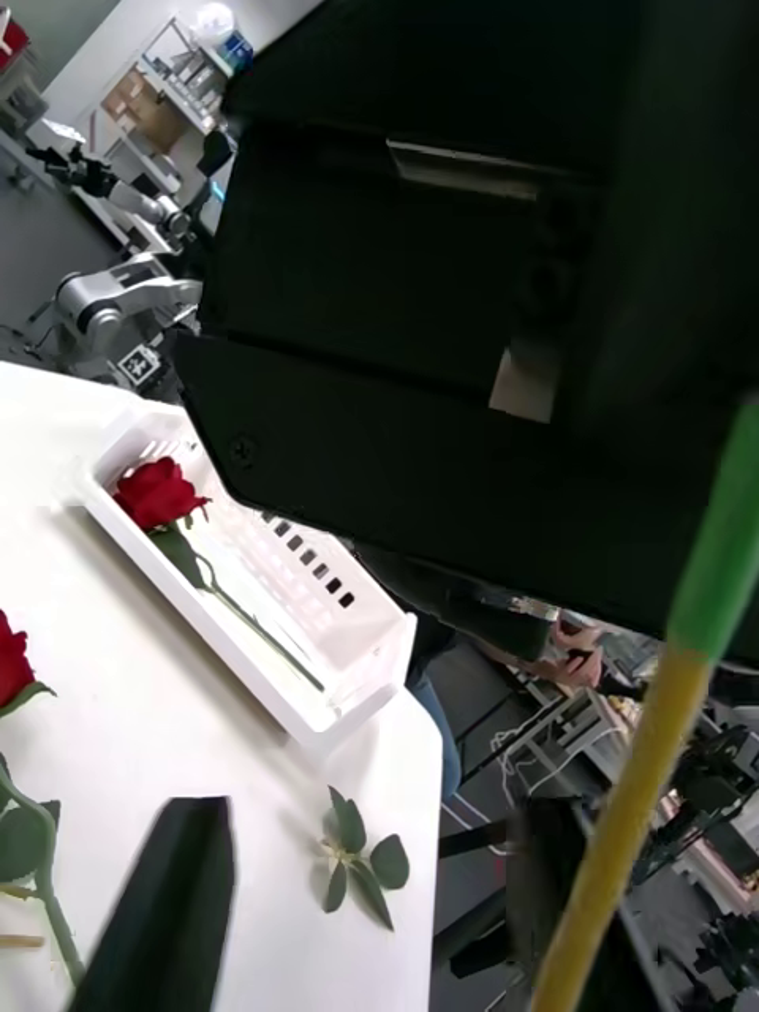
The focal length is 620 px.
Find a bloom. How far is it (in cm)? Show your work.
Position in the image: (157, 494)
Opposite edges: (136, 470), (177, 518)
Apparent size = √((177 − 136)² + (518 − 470)²) = 63 px
Physical size ≈ 6.3 cm
Depth = focal length × physical size ÷ apparent size = 620 × 6.3 ÷ 63 = 62.0 cm
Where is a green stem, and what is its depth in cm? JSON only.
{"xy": [43, 876], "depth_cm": 29.9}
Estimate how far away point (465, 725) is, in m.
3.64
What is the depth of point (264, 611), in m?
0.74
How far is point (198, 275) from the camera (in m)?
2.08
